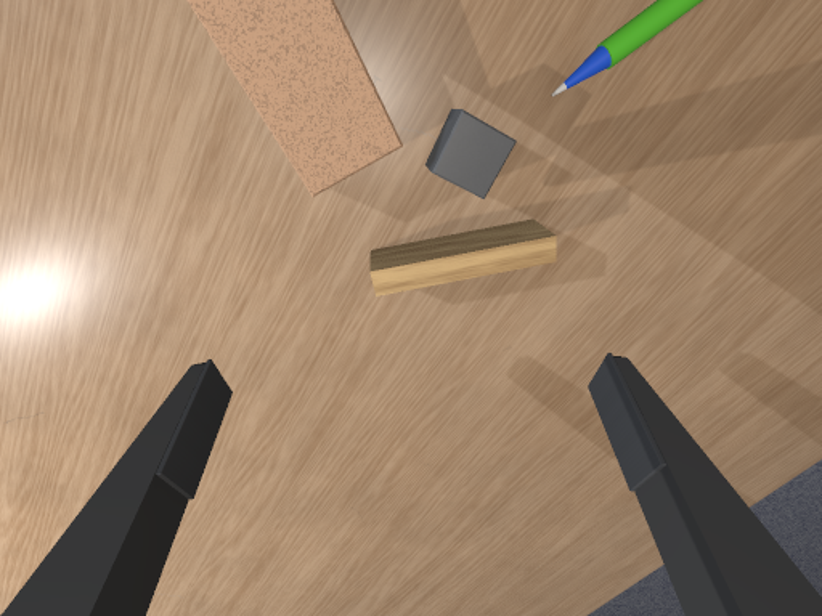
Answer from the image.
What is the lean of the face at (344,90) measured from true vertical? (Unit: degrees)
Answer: 90°
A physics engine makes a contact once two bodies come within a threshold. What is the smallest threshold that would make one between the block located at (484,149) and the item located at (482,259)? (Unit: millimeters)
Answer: 19 mm
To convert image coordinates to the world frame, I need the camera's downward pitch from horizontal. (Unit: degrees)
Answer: 61°
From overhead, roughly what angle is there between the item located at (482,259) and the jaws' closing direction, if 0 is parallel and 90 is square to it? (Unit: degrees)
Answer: 9°
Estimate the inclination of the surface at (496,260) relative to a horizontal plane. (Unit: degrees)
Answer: 0°
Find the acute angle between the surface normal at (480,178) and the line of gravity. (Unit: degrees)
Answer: 0°
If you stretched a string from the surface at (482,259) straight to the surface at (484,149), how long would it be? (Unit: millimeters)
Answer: 40 mm
